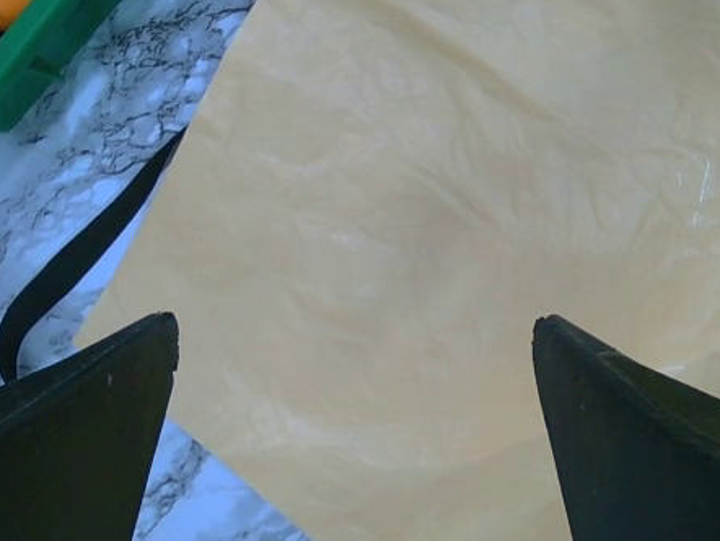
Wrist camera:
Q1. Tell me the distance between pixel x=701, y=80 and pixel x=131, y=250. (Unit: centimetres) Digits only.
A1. 31.0

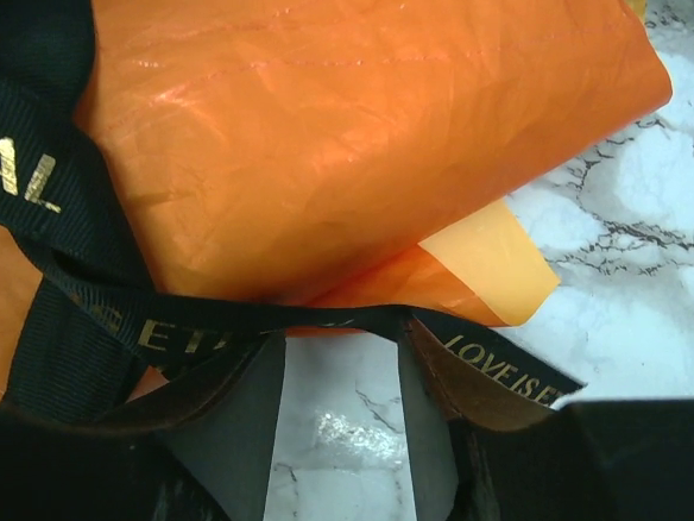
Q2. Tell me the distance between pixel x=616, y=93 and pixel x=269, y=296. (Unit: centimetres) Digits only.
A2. 12.5

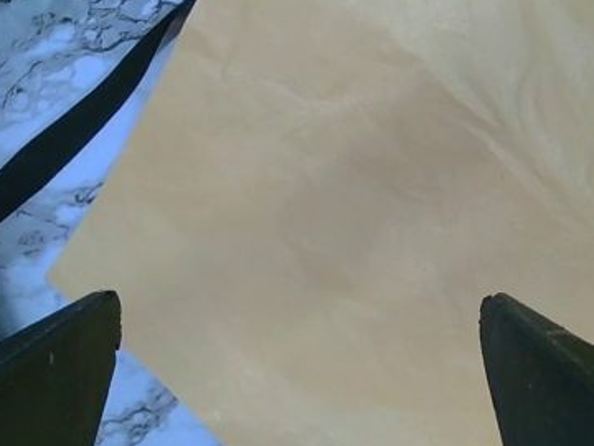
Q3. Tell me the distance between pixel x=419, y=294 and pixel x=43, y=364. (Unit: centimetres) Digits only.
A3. 18.7

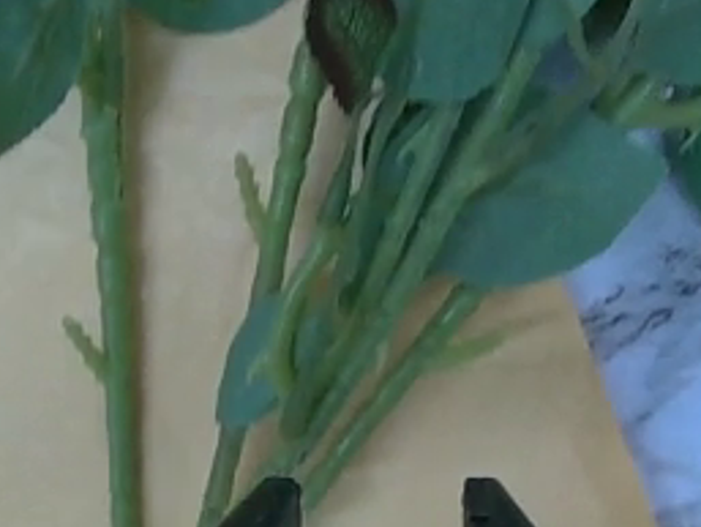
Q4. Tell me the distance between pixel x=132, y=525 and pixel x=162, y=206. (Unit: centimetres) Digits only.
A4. 6.2

